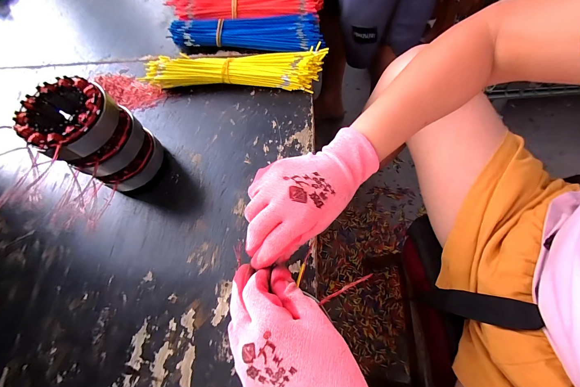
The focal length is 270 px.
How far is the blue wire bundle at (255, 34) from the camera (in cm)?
44.8
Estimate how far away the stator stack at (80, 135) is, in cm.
32.3
